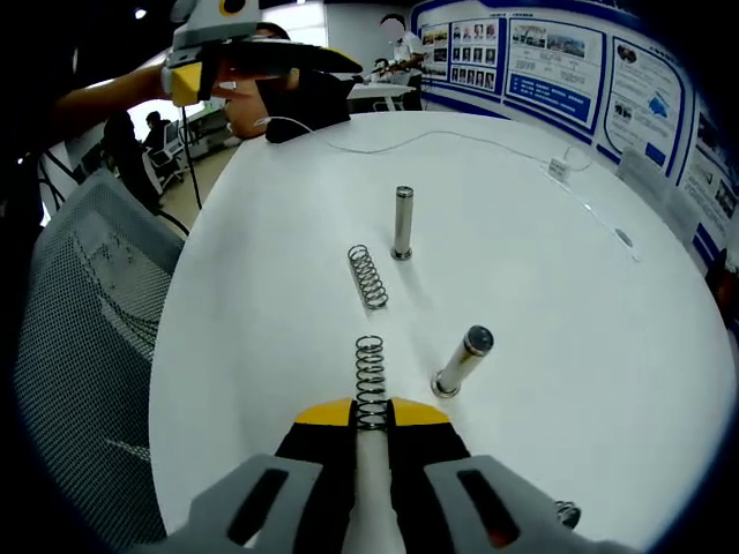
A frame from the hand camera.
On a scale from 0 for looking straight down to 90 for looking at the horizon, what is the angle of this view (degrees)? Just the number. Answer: 42
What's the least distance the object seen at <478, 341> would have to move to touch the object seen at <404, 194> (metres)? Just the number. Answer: 0.097
